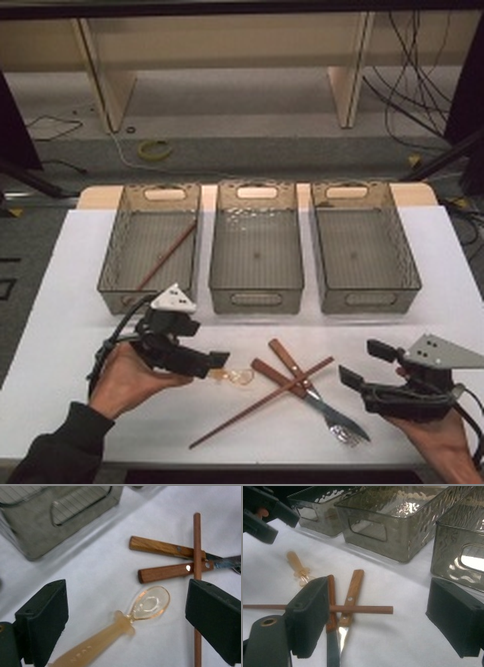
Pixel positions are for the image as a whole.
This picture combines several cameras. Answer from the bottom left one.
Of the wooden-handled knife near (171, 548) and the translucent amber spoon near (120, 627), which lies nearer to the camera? the translucent amber spoon
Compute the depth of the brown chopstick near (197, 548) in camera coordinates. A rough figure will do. 21 cm
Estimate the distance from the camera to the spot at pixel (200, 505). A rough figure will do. 28 cm
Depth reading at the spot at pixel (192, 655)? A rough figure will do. 17 cm
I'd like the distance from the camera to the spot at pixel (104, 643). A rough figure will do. 15 cm
